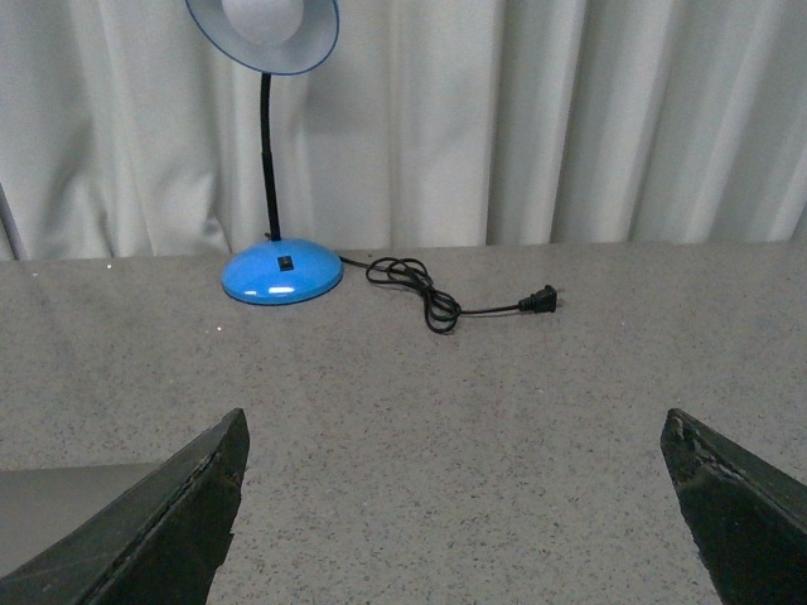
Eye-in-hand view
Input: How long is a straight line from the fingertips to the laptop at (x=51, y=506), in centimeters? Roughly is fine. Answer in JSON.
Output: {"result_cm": 33}
